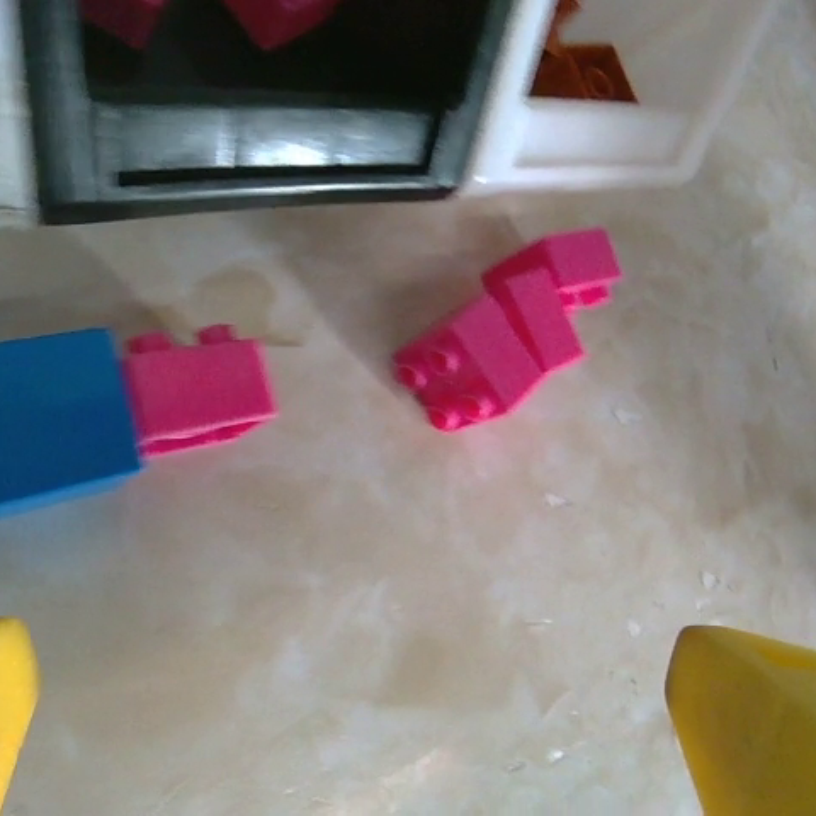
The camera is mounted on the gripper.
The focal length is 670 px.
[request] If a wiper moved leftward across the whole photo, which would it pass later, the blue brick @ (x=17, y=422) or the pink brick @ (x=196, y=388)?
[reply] the blue brick
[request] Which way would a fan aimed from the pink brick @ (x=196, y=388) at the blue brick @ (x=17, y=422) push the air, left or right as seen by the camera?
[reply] left
